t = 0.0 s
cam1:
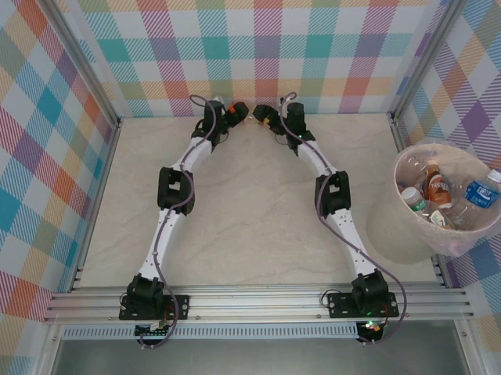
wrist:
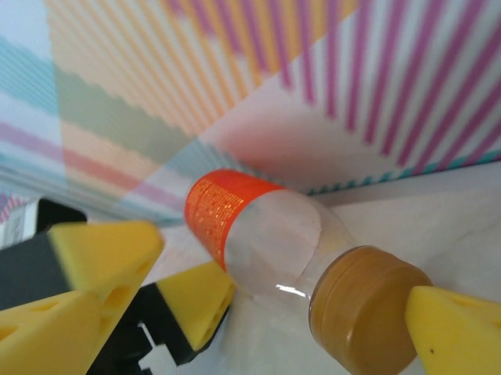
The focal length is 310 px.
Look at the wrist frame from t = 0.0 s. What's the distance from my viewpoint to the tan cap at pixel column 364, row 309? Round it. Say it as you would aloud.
nine centimetres
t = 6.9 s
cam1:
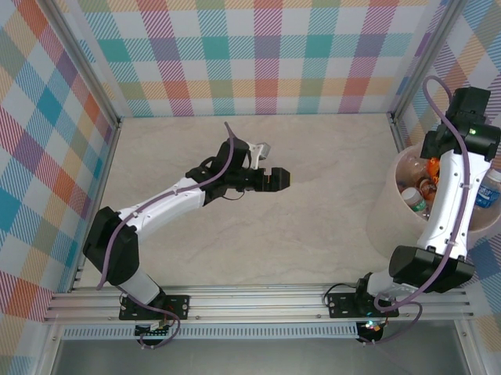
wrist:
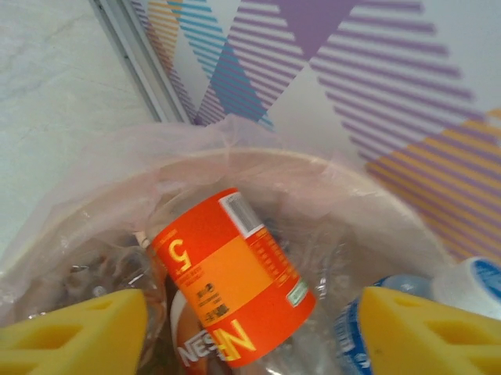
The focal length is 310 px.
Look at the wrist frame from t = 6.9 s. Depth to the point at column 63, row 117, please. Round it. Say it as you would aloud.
forty centimetres
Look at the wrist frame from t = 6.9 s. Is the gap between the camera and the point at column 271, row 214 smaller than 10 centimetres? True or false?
false
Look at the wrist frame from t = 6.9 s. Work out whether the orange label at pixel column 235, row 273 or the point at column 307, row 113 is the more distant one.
the point at column 307, row 113
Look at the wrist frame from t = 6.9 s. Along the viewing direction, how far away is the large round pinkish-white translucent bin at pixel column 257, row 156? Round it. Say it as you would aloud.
fifteen centimetres
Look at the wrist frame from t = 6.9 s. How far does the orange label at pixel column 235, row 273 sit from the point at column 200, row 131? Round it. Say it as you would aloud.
seven centimetres
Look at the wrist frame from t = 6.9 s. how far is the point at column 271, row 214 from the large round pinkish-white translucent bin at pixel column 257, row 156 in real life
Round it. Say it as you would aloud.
seven centimetres
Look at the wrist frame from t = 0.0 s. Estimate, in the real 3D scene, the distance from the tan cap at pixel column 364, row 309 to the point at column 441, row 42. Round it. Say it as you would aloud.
eight centimetres
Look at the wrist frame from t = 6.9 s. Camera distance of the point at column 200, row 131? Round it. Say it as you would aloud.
fourteen centimetres
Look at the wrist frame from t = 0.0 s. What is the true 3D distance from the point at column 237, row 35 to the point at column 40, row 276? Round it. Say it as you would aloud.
eleven centimetres
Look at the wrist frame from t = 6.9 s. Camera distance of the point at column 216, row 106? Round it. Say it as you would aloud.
forty-one centimetres
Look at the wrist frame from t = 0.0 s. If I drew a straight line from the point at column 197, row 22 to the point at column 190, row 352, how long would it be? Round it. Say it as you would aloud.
twenty centimetres
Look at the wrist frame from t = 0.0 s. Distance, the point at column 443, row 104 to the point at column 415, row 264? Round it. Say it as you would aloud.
six centimetres
